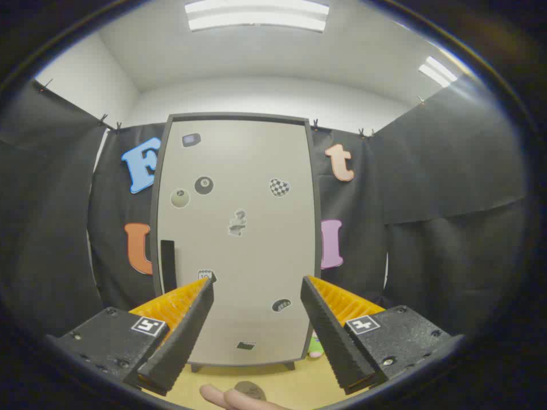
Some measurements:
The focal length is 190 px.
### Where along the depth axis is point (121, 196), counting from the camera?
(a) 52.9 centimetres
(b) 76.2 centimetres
b

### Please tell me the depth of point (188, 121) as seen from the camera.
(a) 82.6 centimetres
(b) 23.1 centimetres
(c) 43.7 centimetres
c

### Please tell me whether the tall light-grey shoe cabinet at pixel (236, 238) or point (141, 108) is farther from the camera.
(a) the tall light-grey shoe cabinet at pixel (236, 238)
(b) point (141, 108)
b

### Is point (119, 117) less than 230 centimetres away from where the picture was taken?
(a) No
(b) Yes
b

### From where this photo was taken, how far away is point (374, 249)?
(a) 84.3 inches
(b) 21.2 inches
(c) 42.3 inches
c

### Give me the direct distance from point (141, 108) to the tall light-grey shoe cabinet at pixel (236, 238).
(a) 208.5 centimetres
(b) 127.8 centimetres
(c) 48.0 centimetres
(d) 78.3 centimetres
a

